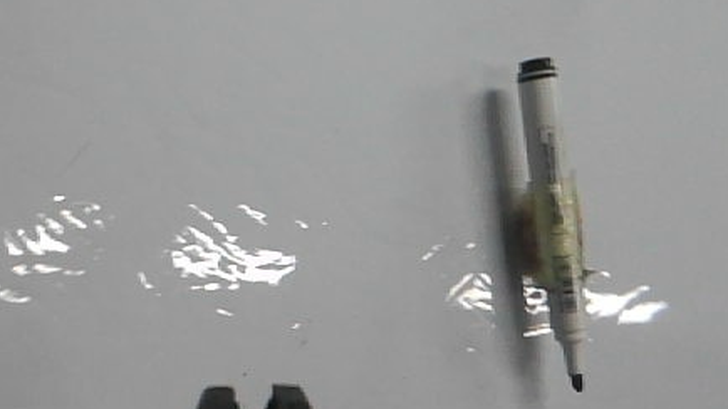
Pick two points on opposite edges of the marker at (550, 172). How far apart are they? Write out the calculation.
Real size: about 12.8 cm
Edge pixels: (540, 58), (569, 374)
Size in pixels = sqrt((569 - 540)^2 + (374 - 58)^2) = 317 px
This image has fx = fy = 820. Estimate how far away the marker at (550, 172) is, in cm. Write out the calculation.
Depth = focal length * real size / size in pixels = 820 * 12.8 / 317 = 33.1 cm
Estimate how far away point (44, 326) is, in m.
0.280
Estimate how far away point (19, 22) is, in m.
0.281
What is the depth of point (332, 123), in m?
0.315
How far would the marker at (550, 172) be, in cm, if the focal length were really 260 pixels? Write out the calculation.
Depth = focal length * real size / size in pixels = 260 * 12.8 / 317 = 10.5 cm
